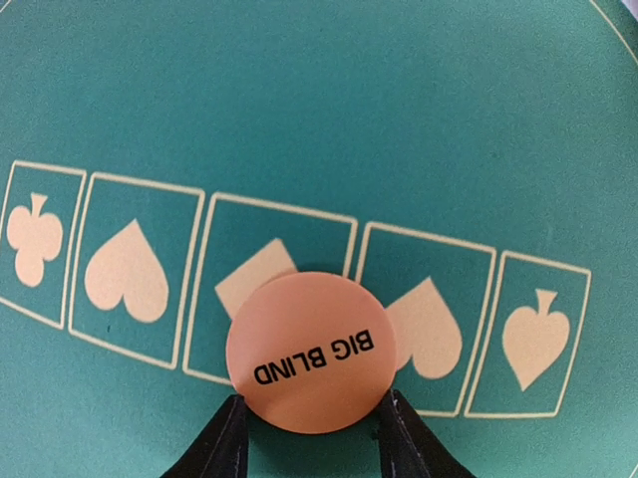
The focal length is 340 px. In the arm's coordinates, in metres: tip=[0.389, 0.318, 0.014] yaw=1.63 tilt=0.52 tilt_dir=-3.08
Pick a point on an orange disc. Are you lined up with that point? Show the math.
Orange disc: at (311, 349)
Where the gripper would land: (314, 409)
Error right in the image ≈ -0.001 m
Error up in the image ≈ 0.021 m
Image right, in the arm's axes = (cos(yaw), sin(yaw)) = (cos(1.63), sin(1.63)) = (-0.059, 0.998)
Image up, in the arm's axes = (-sin(yaw), cos(yaw)) = (-0.998, -0.059)
Move = error right × image right + error up × image up = -0.001 × (-0.059, 0.998) + 0.021 × (-0.998, -0.059) = (-0.021, -0.002) m
New position = tip + move = (0.389, 0.318) + (-0.021, -0.002) = (0.368, 0.316) m
Length of the move = √((-0.021)² + (-0.002)²) = 0.021 m
Lined up (within 0.02 m)? 0.021 ≥ 0.02, so no
